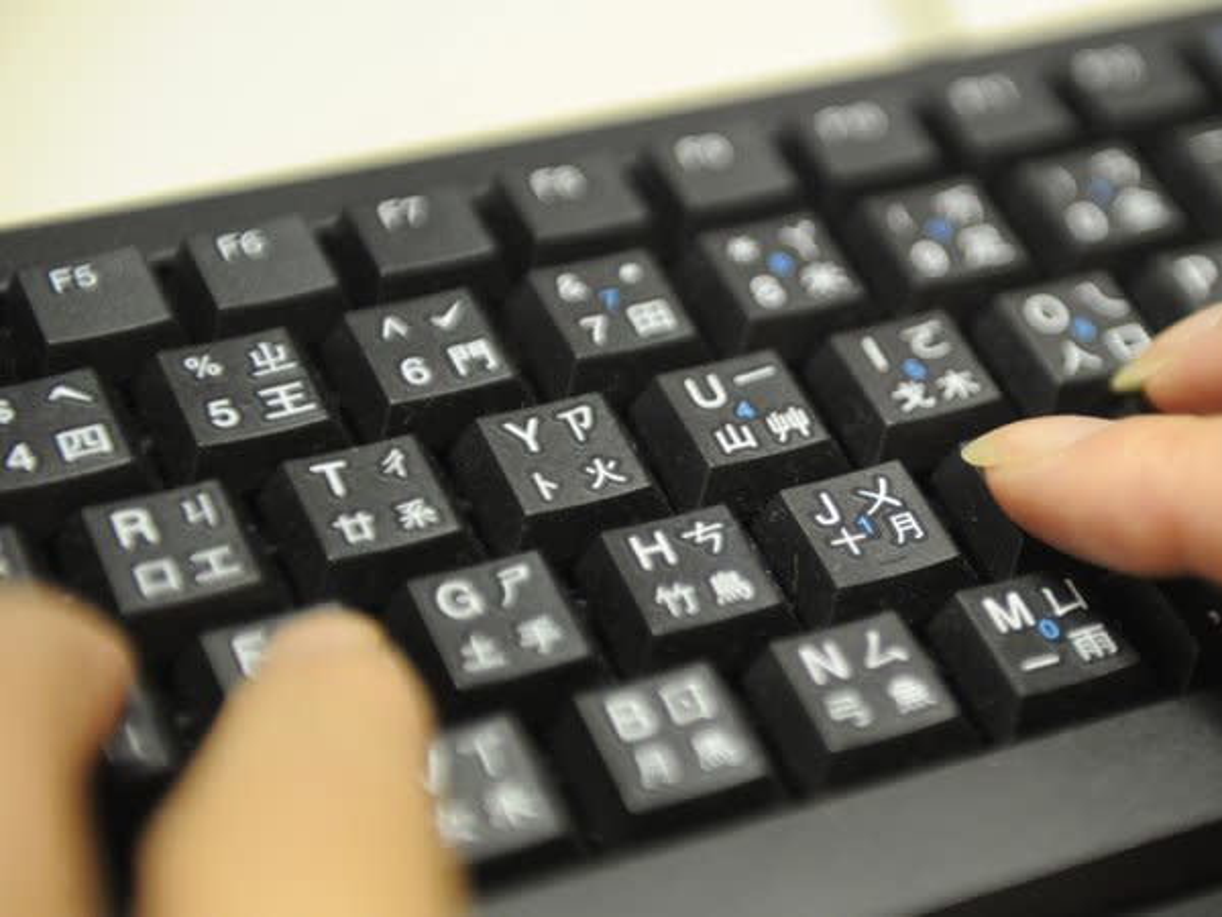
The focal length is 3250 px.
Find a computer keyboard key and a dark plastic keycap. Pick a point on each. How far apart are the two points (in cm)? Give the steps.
Computer keyboard key: at (363, 520), depth ≈ 25.2 cm
Dark plastic keycap: at (683, 591), depth ≈ 25.2 cm
Difference in the image plane ≈ 2.5 cm
Depth difference = 25.2 - 25.2 = 0.0 cm
Distance = sqrt(difference in the image plane^2 + depth difference^2) = sqrt(2.5^2 + 0.0^2) = 2.5 cm
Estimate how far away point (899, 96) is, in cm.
30.5
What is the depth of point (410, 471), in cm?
25.6
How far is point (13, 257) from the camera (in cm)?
27.2
